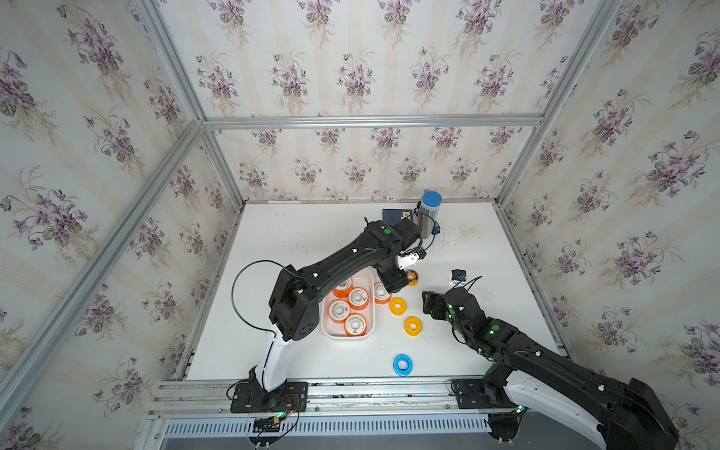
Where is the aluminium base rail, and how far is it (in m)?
(401, 407), 0.739 m
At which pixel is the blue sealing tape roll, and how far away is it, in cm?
(402, 365), 80.3 cm
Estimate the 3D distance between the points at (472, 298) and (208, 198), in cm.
97.4
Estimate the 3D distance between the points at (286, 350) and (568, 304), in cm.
91.4
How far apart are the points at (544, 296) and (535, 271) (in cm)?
10.0
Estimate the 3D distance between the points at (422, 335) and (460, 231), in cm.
47.4
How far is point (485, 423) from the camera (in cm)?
71.6
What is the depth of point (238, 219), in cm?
122.7
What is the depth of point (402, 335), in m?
0.865
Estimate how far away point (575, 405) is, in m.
0.516
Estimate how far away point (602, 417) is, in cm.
44.0
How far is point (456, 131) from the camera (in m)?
1.039
